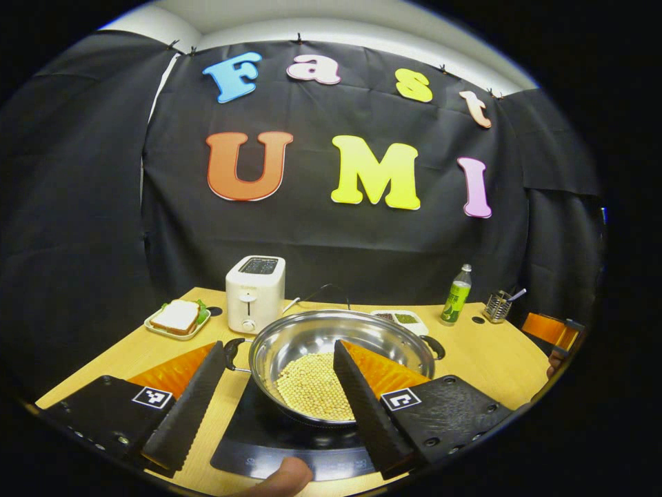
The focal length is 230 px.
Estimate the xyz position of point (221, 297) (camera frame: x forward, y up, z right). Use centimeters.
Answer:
(60.2, -17.6, -33.4)

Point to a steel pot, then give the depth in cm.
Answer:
(308, 333), 37.3 cm

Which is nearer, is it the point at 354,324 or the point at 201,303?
the point at 354,324

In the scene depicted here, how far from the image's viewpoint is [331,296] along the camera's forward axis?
0.781 metres

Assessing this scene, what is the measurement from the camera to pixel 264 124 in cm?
67.2

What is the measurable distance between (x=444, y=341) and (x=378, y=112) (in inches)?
36.17

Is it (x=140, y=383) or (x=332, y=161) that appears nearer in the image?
(x=140, y=383)

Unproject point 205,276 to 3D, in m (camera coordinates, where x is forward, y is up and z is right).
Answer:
(0.695, -0.116, -0.449)

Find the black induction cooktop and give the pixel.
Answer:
(258, 450)

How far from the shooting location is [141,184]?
0.558 m

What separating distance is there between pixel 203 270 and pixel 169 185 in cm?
38.5

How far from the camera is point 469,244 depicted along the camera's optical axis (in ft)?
2.608

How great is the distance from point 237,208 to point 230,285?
1.259 ft

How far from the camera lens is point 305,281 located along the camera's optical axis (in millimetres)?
768

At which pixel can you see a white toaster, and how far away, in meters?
(254, 294), 0.420 meters

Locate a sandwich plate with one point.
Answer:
(178,319)

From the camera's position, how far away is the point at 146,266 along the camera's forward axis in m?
0.583

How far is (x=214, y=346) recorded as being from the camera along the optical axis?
4.51 inches

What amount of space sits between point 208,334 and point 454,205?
3.130 ft

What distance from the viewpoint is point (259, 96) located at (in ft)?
2.111

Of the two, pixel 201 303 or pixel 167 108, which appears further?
pixel 167 108
